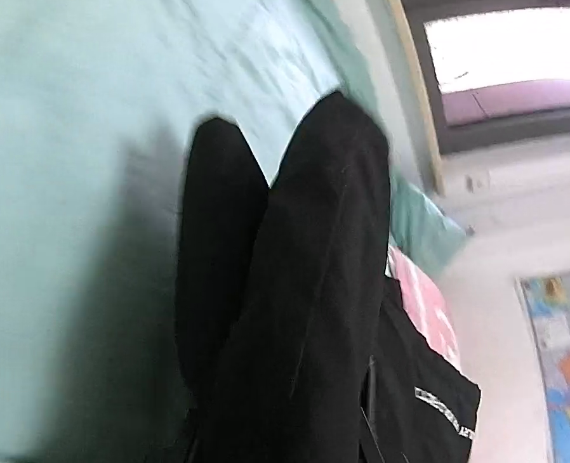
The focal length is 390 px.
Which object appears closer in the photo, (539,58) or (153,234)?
(153,234)

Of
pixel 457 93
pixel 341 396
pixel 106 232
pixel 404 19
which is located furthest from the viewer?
pixel 457 93

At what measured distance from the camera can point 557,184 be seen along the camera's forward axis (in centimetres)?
128.8

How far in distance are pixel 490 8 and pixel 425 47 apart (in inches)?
10.21

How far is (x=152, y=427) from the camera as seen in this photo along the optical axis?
126 mm

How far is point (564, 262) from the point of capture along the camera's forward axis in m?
1.25

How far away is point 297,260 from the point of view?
109mm

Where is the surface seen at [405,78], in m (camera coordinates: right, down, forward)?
(0.345, -0.462, 1.058)

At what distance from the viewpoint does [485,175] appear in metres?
1.34

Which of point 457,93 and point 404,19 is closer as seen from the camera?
point 404,19

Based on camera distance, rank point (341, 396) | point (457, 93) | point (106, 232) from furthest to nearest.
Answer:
point (457, 93) > point (106, 232) > point (341, 396)

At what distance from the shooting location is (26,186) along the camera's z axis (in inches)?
4.29

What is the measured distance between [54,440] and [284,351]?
73mm

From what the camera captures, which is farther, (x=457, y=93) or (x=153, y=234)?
(x=457, y=93)

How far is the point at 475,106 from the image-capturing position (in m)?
1.29

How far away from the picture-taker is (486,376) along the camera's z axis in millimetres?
1189

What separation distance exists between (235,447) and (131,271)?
0.09m

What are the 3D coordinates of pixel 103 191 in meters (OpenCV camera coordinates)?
(-0.072, -0.019, 0.146)

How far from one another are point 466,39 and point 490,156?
47.3cm

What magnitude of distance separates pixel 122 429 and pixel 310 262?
8.5 centimetres

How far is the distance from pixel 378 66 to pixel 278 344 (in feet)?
3.57

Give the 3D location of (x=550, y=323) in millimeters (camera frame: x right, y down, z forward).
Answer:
(980, 288, 1179)

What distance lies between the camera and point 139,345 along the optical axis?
13.6 cm
